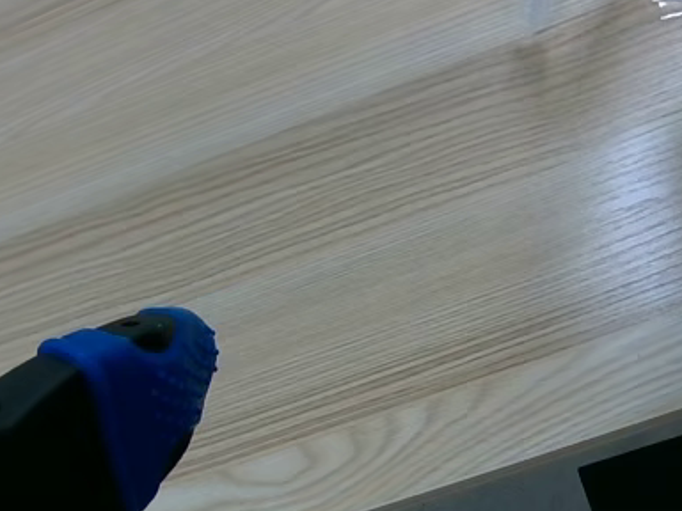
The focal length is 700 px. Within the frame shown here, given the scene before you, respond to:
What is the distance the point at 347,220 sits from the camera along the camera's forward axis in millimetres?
336

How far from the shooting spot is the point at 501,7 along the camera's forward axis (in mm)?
365

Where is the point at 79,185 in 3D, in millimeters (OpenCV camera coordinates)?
(-146, -39, 412)

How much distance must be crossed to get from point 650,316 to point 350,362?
0.410ft

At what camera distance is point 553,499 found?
2.968ft

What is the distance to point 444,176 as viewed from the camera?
0.33m

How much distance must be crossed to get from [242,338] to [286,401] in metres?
0.04

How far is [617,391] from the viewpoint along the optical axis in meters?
0.25

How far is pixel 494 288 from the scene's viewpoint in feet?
0.96

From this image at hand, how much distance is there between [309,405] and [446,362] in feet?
0.20

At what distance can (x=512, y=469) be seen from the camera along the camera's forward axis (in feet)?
0.84

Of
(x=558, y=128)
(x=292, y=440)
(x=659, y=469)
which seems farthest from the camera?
(x=659, y=469)

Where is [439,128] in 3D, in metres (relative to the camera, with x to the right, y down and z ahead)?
(0.048, -0.062, 0.343)

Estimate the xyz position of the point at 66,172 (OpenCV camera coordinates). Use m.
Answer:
(-0.156, -0.046, 0.420)

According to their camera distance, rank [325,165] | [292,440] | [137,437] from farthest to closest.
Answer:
[325,165]
[292,440]
[137,437]

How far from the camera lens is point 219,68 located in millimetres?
418

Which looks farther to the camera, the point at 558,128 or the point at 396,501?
the point at 558,128

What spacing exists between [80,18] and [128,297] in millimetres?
227

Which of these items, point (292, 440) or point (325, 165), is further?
point (325, 165)

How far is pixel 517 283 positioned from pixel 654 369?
0.07m

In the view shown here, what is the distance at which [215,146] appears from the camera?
1.278 feet

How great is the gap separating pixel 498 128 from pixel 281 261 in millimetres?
121

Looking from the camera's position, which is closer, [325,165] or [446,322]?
[446,322]
